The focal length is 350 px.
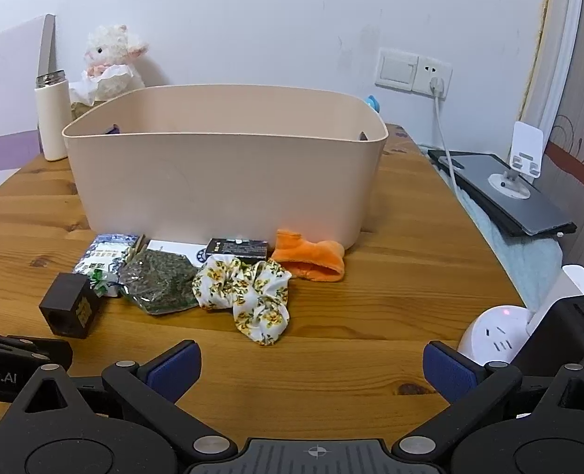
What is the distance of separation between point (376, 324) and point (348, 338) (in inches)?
1.10

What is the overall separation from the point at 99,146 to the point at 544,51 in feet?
3.042

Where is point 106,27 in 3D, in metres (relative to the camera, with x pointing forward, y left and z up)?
(0.553, 0.394, 0.442)

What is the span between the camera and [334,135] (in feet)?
1.427

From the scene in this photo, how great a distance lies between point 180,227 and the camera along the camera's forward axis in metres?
0.308

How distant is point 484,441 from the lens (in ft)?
0.162

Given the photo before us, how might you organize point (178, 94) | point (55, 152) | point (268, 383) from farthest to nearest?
point (55, 152), point (178, 94), point (268, 383)

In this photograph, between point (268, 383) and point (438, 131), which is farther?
point (438, 131)

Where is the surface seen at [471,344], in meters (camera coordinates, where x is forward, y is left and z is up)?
(0.210, -0.124, -0.073)

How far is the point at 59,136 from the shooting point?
0.486m

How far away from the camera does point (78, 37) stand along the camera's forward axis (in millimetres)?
625

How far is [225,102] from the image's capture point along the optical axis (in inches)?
17.05

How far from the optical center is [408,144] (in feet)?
2.116

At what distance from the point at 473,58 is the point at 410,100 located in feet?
0.632

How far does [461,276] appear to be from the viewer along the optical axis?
1.039 ft

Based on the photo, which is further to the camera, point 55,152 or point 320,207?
point 55,152

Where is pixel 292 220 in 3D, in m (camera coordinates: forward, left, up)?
(0.298, 0.000, 0.014)

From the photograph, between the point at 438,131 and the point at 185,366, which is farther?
the point at 438,131

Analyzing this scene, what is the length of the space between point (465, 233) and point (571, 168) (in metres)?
0.510

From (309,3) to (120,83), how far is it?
41.8cm

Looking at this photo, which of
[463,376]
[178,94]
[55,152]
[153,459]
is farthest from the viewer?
[55,152]

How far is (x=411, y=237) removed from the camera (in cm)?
36.6

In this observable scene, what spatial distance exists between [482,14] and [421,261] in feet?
2.186
